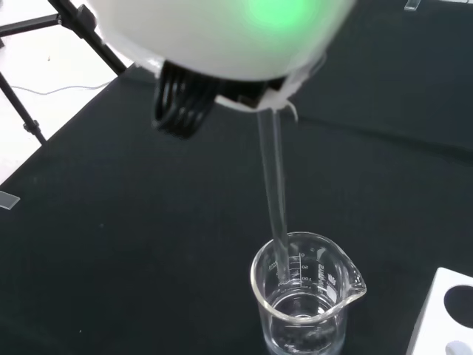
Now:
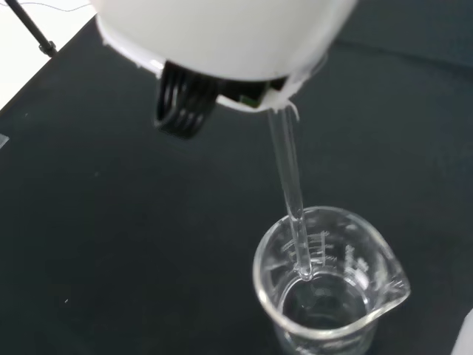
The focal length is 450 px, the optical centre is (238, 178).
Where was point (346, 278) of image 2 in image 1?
[319, 296]
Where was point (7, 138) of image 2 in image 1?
[18, 198]
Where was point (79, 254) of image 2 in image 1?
[89, 293]
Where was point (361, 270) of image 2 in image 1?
[330, 286]
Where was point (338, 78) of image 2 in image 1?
[303, 145]
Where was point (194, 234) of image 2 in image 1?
[190, 272]
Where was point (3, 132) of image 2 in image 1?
[14, 193]
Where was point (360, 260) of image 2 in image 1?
[329, 277]
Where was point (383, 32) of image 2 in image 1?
[335, 111]
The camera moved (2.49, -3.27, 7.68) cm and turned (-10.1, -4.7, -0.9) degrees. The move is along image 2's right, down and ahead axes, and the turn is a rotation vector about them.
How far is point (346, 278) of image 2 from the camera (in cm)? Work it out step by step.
Same point in image 1: (319, 296)
Lens distortion: small
Without the rotation = (319, 296) rotated by (10.1, 4.7, 0.9) degrees = (354, 217)
Disparity in y = 217 - 278 = -61 px
Pixels from centre = 217 - 178 = 39 px
Depth = (focal length * move down - pixels from centre * move ahead) / disparity = (450 * (-3.27) - 39 * 7.68) / (-61) = (-1471.5 - 299.52) / (-61) = -1771.02 / (-61) = 29.0 cm
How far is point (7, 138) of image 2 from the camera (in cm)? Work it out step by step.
Same point in image 1: (18, 198)
Lens distortion: small
Without the rotation = (18, 198) rotated by (10.1, 4.7, 0.9) degrees = (61, 116)
Disparity in x = 61 - 7 = 54 px
Pixels from centre = 61 - 238 = -177 px
Depth = (focal length * move right - pixels from centre * move ahead) / disparity = (450 * 2.49 - (-177) * 7.68) / 54 = (1120.5 - (-1359.36)) / 54 = 2479.86 / 54 = 45.9 cm
